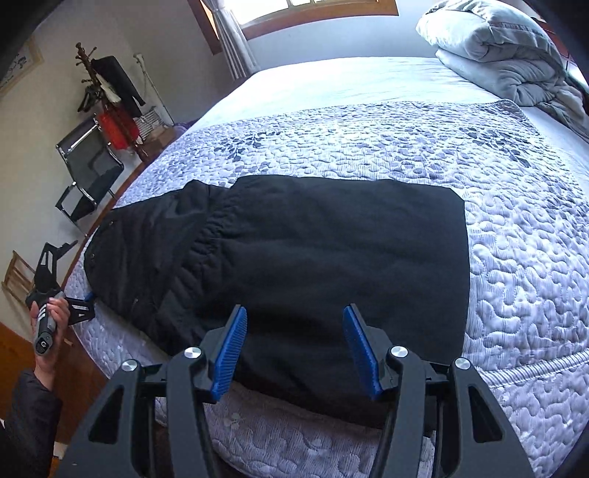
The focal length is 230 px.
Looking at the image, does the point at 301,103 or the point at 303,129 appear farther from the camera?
the point at 301,103

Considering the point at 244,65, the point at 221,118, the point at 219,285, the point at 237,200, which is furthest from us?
the point at 244,65

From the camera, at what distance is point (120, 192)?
1764 mm

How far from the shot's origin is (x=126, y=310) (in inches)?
10.32

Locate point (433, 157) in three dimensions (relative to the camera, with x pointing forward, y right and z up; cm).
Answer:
(30.0, 23.4, 15.4)

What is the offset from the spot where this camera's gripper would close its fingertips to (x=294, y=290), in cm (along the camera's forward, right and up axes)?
(4.6, -0.1, 0.5)

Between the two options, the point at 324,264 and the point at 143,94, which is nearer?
the point at 324,264

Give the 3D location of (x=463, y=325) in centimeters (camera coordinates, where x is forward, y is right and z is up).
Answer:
(13.4, 13.5, -6.0)

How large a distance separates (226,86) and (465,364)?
2580 millimetres

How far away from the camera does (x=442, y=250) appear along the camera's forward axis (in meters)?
0.16

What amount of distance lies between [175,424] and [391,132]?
0.51 m

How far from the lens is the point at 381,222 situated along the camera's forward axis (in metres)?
0.19

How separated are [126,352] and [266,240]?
0.948 feet

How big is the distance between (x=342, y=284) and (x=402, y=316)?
53 mm

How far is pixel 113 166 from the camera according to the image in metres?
1.36

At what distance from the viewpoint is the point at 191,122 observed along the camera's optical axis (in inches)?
88.69

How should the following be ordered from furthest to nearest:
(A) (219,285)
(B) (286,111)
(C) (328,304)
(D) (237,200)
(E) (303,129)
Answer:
(B) (286,111)
(E) (303,129)
(D) (237,200)
(A) (219,285)
(C) (328,304)

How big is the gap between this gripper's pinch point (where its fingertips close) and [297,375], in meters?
0.06

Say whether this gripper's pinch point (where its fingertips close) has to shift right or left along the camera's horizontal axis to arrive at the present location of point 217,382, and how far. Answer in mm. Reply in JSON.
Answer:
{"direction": "left", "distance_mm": 27}

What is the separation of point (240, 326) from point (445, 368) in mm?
97

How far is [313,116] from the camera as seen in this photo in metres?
0.54

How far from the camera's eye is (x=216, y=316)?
18.8cm

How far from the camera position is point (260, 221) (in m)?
0.23

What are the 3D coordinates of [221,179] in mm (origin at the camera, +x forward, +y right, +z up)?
(426, -147, 143)

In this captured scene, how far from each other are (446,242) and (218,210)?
0.25 m

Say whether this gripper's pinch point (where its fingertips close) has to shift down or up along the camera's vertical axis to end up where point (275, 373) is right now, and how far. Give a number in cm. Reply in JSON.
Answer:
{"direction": "down", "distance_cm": 5.7}

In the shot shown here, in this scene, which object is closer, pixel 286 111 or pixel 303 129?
pixel 303 129
